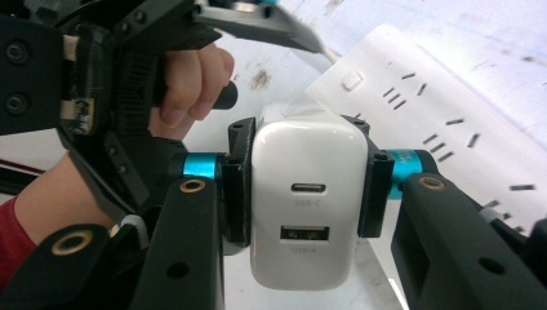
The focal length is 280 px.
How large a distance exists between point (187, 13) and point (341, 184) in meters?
0.089

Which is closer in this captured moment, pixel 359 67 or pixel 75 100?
pixel 75 100

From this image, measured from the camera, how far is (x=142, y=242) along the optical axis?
0.069 metres

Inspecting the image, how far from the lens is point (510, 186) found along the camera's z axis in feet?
0.392

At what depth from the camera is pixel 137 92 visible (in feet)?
0.457

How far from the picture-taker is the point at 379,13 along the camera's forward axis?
0.800 feet

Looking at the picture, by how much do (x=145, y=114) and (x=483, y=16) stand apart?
0.220 m

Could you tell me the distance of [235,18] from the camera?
97mm

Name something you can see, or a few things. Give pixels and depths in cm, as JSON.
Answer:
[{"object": "white USB charger", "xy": [310, 147], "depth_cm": 8.2}]

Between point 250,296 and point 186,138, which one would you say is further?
point 186,138

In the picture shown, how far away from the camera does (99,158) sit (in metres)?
0.134

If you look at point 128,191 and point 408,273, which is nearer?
point 408,273

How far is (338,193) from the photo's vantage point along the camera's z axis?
0.084 meters

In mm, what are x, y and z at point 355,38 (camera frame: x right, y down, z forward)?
(74, -105, 252)

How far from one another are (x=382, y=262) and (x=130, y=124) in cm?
14.2

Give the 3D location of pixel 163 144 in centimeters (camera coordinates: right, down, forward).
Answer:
(-5.6, -0.5, 14.2)

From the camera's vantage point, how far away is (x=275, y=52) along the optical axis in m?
0.326

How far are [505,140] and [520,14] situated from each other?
0.330ft
